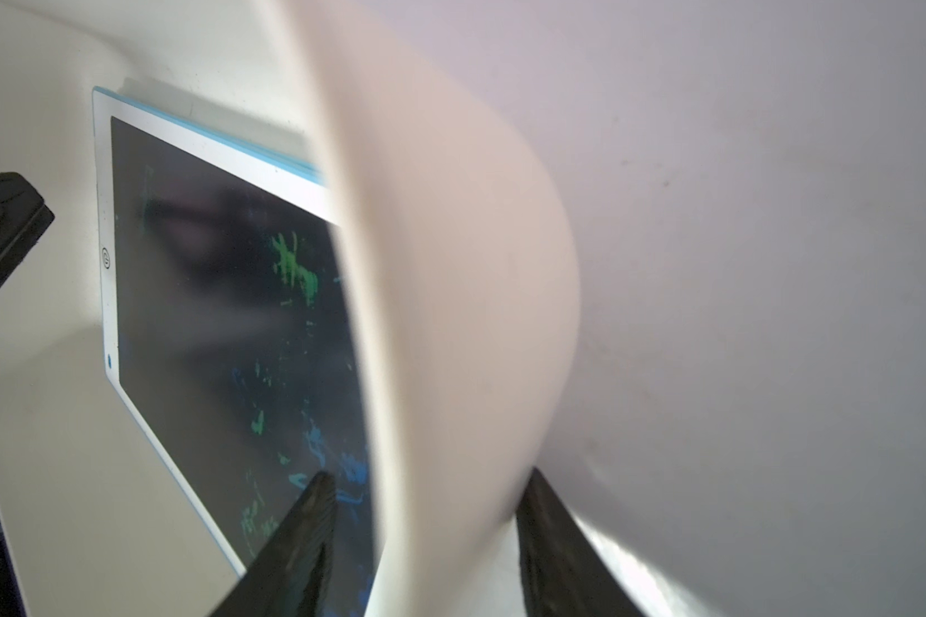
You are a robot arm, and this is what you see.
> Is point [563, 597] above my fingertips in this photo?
No.
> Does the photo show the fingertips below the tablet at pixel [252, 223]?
Yes.
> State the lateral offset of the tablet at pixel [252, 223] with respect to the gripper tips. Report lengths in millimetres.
64 millimetres left.
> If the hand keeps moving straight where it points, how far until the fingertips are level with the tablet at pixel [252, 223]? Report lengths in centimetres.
Roughly 7.2 centimetres.
